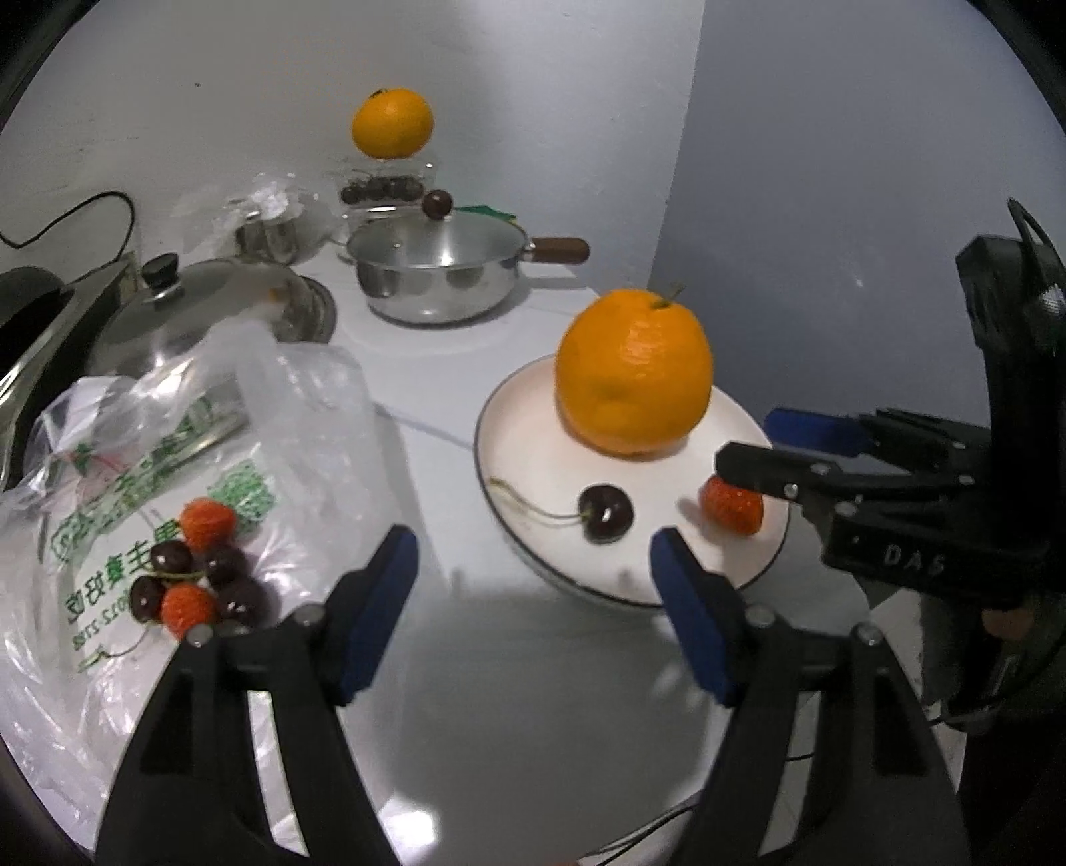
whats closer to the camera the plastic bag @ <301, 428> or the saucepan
The plastic bag, by the look of it.

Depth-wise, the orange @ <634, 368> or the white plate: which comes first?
The orange is in front.

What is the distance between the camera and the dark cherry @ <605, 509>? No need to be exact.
That's 191 mm.

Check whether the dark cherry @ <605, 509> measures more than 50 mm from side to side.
nope

